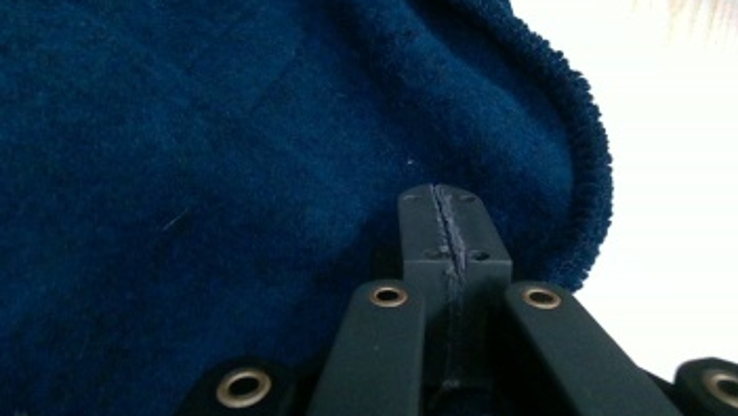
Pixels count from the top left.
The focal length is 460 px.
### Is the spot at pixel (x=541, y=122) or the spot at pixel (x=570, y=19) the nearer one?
spot at pixel (x=541, y=122)

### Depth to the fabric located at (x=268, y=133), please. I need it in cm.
9.8

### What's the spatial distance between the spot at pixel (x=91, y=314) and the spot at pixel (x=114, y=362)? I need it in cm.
1.0

